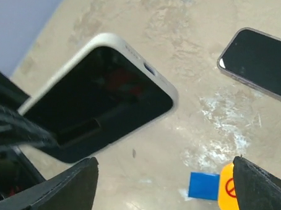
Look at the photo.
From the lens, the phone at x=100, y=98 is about 19.9 centimetres away.
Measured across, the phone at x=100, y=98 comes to 7.5 centimetres.
